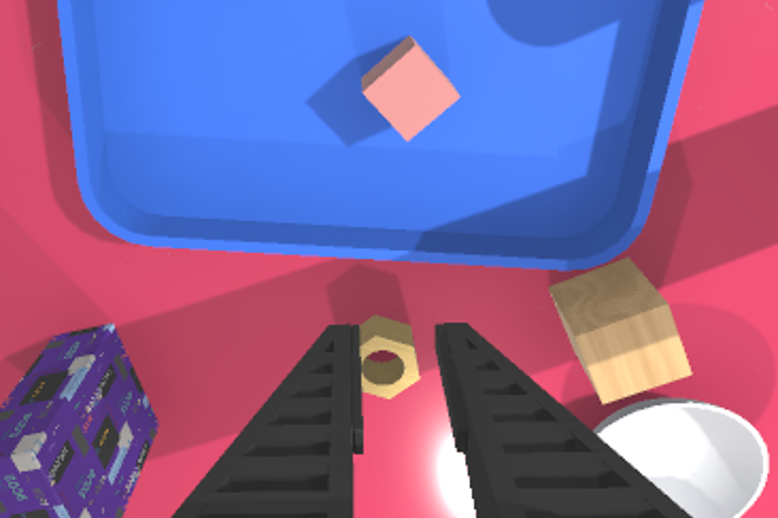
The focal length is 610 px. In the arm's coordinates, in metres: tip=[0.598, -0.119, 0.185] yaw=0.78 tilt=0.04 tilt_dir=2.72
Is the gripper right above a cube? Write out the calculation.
Cube: at (409, 88)
Where the gripper would land: (372, 97)
Gap right in the picture ≈ 0.016 m
Gap up in the picture ≈ 0.004 m
Picture right, in the arm's axes = (cos(yaw), sin(yaw)) = (cos(0.78), sin(0.78)) = (0.711, 0.703)
Picture up, in the arm's axes = (-sin(yaw), cos(yaw)) = (-0.703, 0.711)
Move = gap right × picture right + gap up × picture up = 0.016 × (0.711, 0.703) + 0.004 × (-0.703, 0.711) = (0.009, 0.014) m
Target = tip + move = (0.598, -0.119) + (0.009, 0.014) = (0.607, -0.105) m
Length of the move = √(0.009² + 0.014²) = 0.017 m
Lined up (within 0.02 m)? 0.017 < 0.02, so yes
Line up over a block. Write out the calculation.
Block: at (621, 330)
Where the gripper would land: (372, 97)
Gap right in the picture ≈ 0.119 m
Gap up in the picture ≈ -0.117 m
Picture right, in the arm's axes = (cos(yaw), sin(yaw)) = (cos(0.78), sin(0.78)) = (0.711, 0.703)
Picture up, in the arm's axes = (-sin(yaw), cos(yaw)) = (-0.703, 0.711)
Move = gap right × picture right + gap up × picture up = 0.119 × (0.711, 0.703) + (-0.117) × (-0.703, 0.711) = (0.167, 0.000) m
Target = tip + move = (0.598, -0.119) + (0.167, 0.000) = (0.765, -0.119) m
Length of the move = √(0.167² + 0.000²) = 0.167 m
Lined up to begin with (within 0.02 m)? 0.167 ≥ 0.02, so no
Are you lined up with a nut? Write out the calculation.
Nut: at (390, 370)
Where the gripper would land: (372, 97)
Gap right in the picture ≈ 0.008 m
Gap up in the picture ≈ -0.170 m
Picture right, in the arm's axes = (cos(yaw), sin(yaw)) = (cos(0.78), sin(0.78)) = (0.711, 0.703)
Picture up, in the arm's axes = (-sin(yaw), cos(yaw)) = (-0.703, 0.711)
Move = gap right × picture right + gap up × picture up = 0.008 × (0.711, 0.703) + (-0.170) × (-0.703, 0.711) = (0.125, -0.115) m
Target = tip + move = (0.598, -0.119) + (0.125, -0.115) = (0.723, -0.234) m
Length of the move = √(0.125² + (-0.115)²) = 0.170 m
Lined up (within 0.02 m)? 0.170 ≥ 0.02, so no
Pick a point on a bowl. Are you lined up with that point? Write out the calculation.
Bowl: at (691, 455)
Where the gripper would land: (372, 97)
Gap right in the picture ≈ 0.195 m
Gap up in the picture ≈ -0.241 m
Picture right, in the arm's axes = (cos(yaw), sin(yaw)) = (cos(0.78), sin(0.78)) = (0.711, 0.703)
Picture up, in the arm's axes = (-sin(yaw), cos(yaw)) = (-0.703, 0.711)
Move = gap right × picture right + gap up × picture up = 0.195 × (0.711, 0.703) + (-0.241) × (-0.703, 0.711) = (0.308, -0.034) m
Target = tip + move = (0.598, -0.119) + (0.308, -0.034) = (0.906, -0.153) m
Length of the move = √(0.308² + (-0.034)²) = 0.310 m
Lined up (within 0.02 m)? 0.310 ≥ 0.02, so no
